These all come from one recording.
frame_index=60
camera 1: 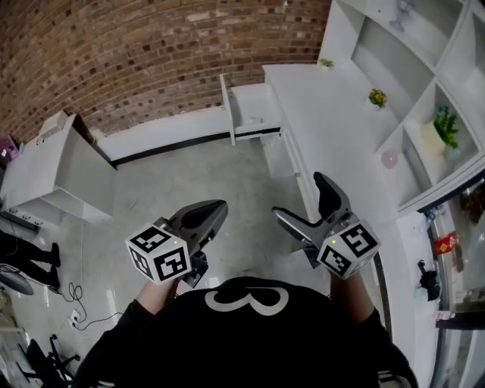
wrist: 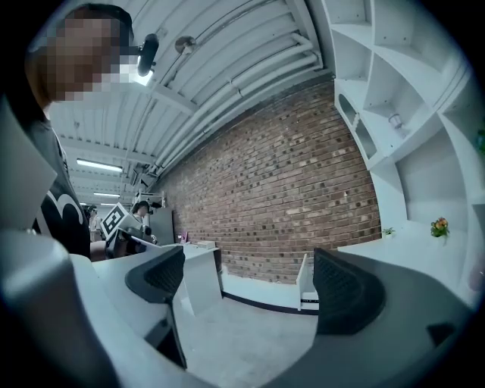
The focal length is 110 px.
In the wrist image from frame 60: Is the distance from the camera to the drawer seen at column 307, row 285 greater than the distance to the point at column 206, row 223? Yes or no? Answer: no
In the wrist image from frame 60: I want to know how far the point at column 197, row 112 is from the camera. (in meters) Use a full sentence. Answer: The point at column 197, row 112 sits 1.34 meters from the camera.
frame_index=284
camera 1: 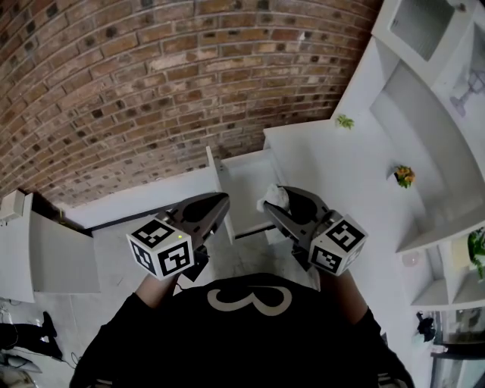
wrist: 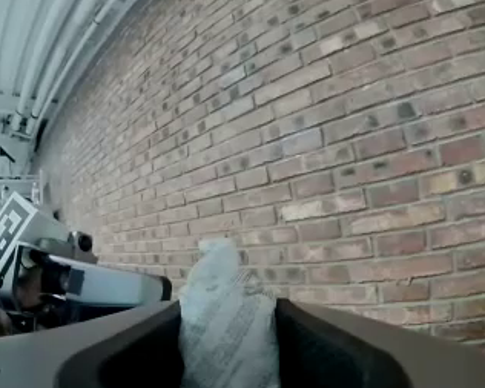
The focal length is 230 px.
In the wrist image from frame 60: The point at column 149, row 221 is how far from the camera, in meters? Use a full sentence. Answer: The estimated depth of the point at column 149, row 221 from the camera is 1.86 meters.
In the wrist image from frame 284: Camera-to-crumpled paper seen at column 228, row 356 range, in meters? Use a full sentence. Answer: From the lens, the crumpled paper seen at column 228, row 356 is about 0.08 meters away.
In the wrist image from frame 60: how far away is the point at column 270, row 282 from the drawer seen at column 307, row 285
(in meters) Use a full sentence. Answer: The point at column 270, row 282 lies at a distance from the drawer seen at column 307, row 285 of about 0.56 meters.
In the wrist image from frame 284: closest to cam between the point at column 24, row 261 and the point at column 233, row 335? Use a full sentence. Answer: Between the point at column 24, row 261 and the point at column 233, row 335, the one closer to the camera is the point at column 233, row 335.
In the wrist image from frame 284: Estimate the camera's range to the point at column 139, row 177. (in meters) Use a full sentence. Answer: The estimated depth of the point at column 139, row 177 from the camera is 1.07 meters.
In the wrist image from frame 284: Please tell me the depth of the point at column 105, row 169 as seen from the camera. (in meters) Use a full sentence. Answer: Seen from the camera, the point at column 105, row 169 lies at a depth of 1.29 meters.
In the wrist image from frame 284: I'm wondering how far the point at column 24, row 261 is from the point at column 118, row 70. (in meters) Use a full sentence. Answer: From the point at column 118, row 70 to the point at column 24, row 261 it is 1.47 meters.
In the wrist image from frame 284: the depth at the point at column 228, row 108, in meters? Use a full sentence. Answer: The point at column 228, row 108 sits 0.75 meters from the camera.
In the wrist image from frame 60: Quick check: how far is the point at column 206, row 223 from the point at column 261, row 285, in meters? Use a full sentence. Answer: The straight-line distance between the point at column 206, row 223 and the point at column 261, row 285 is 1.14 meters.
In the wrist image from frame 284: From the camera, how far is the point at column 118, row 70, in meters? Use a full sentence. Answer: Looking through the camera, the point at column 118, row 70 is about 1.23 meters away.
